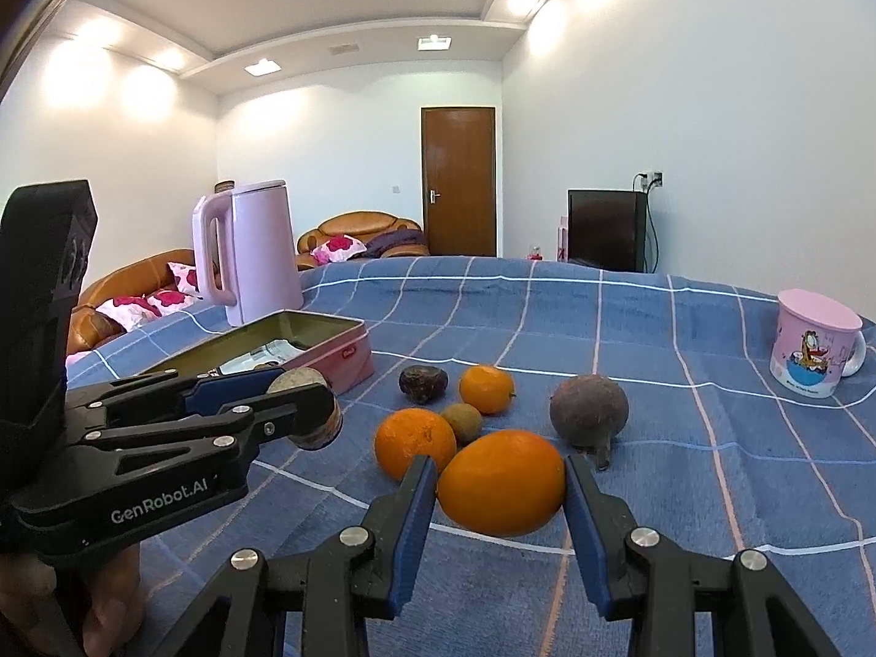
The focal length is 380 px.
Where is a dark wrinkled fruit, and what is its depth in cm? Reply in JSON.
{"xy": [424, 385], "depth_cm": 27.7}
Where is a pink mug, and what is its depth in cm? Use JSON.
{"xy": [806, 316], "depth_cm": 25.5}
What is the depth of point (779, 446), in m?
0.21
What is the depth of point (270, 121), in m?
3.15
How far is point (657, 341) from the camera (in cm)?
39.1
